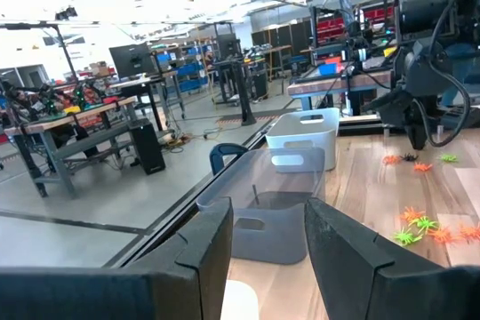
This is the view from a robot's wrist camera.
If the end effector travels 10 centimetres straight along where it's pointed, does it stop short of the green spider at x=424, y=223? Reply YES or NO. YES.
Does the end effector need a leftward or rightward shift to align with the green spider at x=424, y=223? Right.
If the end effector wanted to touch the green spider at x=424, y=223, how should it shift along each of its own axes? 21.8 centimetres right / 14.3 centimetres down / 22.2 centimetres forward.
